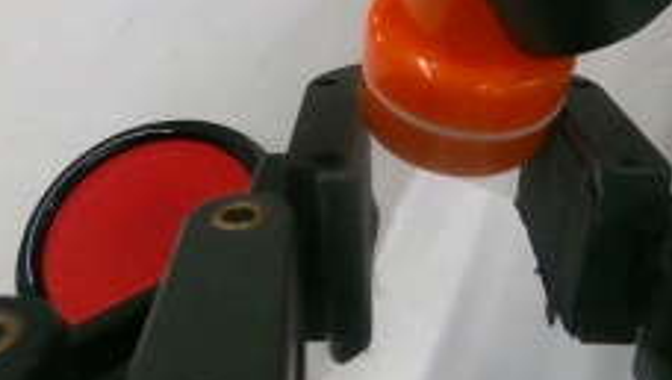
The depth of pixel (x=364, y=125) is 8.5 centimetres.
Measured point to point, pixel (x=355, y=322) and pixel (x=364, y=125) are 2.6 centimetres apart.
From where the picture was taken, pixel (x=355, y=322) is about 7.7 centimetres away.
